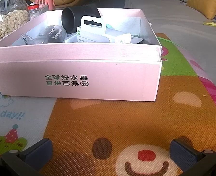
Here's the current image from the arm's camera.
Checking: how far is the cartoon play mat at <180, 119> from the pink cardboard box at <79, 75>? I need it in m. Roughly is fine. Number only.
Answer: 0.12
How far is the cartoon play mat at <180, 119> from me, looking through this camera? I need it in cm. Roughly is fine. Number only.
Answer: 18
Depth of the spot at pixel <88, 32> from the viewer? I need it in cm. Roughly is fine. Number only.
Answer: 20
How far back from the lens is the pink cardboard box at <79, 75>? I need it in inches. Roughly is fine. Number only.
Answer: 7
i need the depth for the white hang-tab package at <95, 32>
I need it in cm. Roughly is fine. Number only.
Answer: 20
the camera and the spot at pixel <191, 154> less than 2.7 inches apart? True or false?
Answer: false
